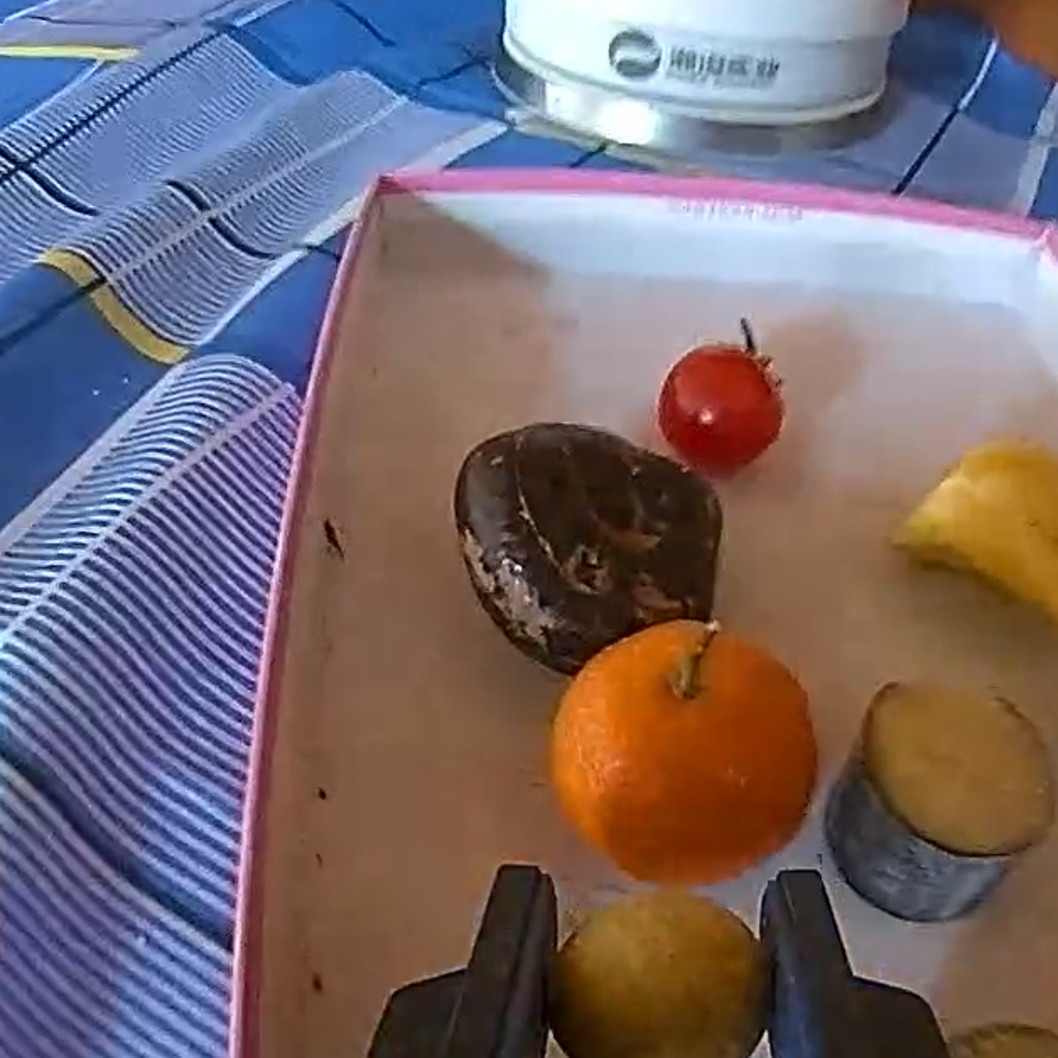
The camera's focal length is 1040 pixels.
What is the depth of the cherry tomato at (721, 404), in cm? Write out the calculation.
Actual size: about 2.6 cm
Opposite edges: (689, 351), (754, 460)
Size in pixels = sqrt((754 - 689)^2 + (460 - 351)^2) = 127 px
Depth = focal length * actual size / size in pixels = 1040 * 2.6 / 127 = 21.3 cm
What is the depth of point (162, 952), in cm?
14.0
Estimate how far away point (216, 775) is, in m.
0.16
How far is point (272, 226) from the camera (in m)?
0.27
